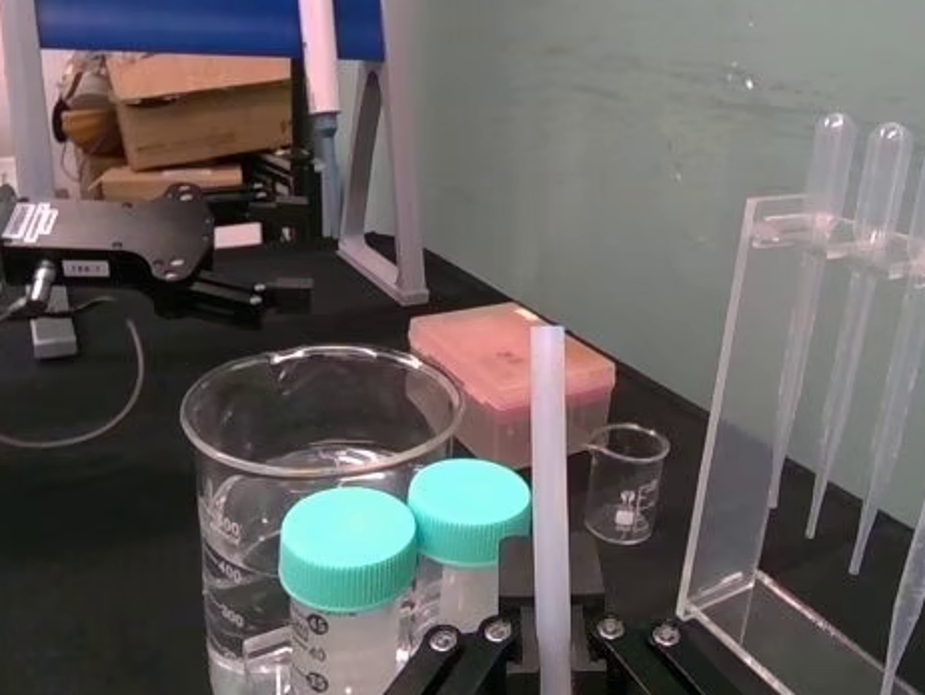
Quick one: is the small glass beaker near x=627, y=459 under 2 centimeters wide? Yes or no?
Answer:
no
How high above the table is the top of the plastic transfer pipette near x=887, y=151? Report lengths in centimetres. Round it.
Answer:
22
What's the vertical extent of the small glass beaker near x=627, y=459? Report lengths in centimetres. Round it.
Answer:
5
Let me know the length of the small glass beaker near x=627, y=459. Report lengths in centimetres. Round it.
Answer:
6
